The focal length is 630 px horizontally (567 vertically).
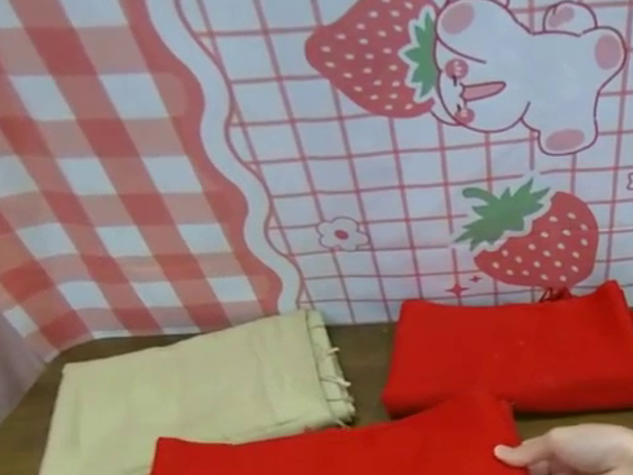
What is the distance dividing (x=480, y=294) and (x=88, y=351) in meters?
0.426

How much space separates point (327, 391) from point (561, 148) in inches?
12.70

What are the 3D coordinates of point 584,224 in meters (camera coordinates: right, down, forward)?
(0.260, -0.017, 0.589)

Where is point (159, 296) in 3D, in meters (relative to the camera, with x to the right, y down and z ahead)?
(-0.155, 0.071, 0.727)

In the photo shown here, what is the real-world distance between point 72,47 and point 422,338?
1.245 feet

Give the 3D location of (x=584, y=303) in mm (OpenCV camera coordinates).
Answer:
(260, 70, 584)

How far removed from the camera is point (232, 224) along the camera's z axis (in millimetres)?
643

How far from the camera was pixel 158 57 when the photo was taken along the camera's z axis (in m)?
0.544

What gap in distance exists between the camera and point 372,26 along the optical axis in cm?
50.6

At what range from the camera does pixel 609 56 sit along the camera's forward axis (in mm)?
493

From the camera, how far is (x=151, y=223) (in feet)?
2.159

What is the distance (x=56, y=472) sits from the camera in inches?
22.20

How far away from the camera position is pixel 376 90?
53.6 cm

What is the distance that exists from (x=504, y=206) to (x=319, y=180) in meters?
0.172

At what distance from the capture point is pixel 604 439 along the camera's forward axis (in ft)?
1.209

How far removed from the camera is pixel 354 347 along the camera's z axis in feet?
2.275
